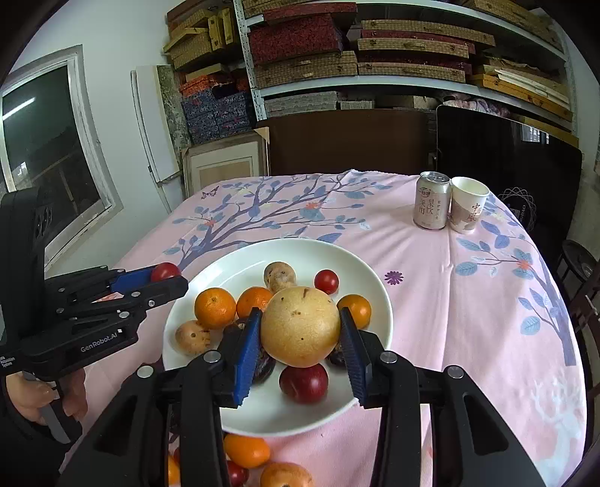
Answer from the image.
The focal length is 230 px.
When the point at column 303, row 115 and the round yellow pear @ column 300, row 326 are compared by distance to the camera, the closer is the round yellow pear @ column 300, row 326.
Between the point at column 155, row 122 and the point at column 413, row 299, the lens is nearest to the point at column 413, row 299.
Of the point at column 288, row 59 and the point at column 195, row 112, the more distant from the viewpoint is the point at column 195, row 112.
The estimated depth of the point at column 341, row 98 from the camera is 100.4 cm.
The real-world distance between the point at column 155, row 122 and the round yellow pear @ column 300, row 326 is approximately 162.7 cm.
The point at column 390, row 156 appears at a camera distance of 100.2 cm.
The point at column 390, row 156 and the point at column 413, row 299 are 96.5 cm apart.
